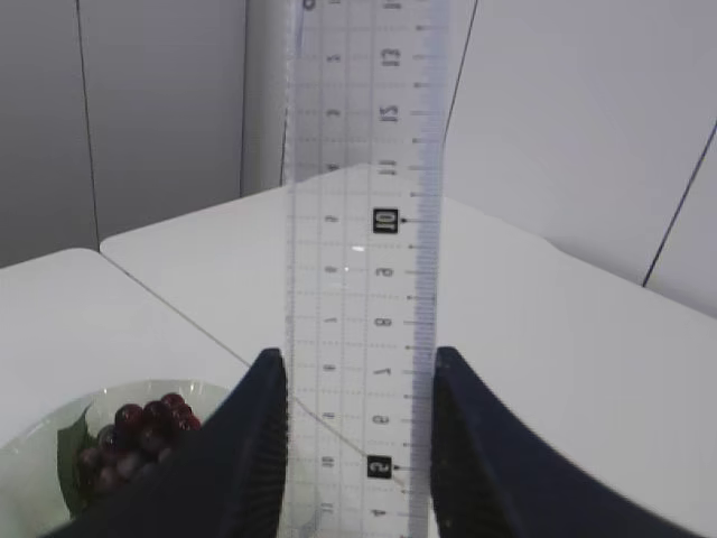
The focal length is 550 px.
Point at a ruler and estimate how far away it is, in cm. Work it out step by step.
Pixel: (366, 58)
Opposite edges: (288, 266), (436, 271)
Span in the image = sqrt((436 - 288)^2 + (271 - 266)^2) = 148 px
Physical span: about 3.0 cm
Distance = focal length * physical span / span in the image = 550 * 3.0 / 148 = 11.1 cm
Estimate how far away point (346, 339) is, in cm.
11.2
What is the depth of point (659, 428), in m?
0.590
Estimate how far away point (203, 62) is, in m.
1.184
